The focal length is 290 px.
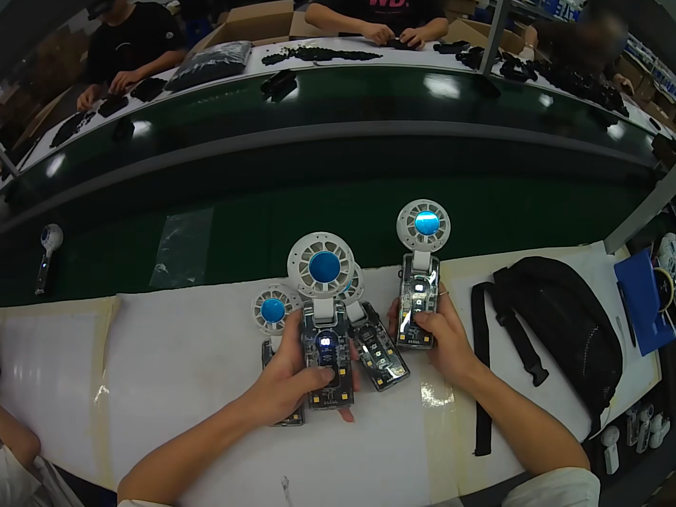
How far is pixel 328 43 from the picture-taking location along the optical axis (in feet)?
2.851

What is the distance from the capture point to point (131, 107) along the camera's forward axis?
71.6 cm

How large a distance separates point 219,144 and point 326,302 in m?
0.599

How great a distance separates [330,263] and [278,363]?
0.339 ft

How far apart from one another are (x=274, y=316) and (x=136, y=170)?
0.613m

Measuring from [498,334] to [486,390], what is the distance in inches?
4.05

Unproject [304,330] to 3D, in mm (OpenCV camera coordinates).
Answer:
(-31, 72, 266)

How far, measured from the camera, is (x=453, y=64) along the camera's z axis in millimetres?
805

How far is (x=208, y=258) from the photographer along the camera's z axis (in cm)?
42.4

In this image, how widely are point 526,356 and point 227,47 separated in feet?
3.802

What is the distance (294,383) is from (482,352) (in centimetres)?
25.7

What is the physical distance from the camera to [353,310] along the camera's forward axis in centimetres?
34.5

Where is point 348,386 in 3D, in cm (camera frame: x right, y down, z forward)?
(1.0, 12.6, 25.9)

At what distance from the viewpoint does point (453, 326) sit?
28.8 cm

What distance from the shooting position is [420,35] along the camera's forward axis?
0.824m

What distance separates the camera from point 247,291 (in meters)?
0.386

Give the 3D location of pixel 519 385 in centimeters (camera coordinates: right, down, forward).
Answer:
(25.4, 17.9, 32.0)

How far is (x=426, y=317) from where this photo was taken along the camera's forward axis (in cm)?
29.2
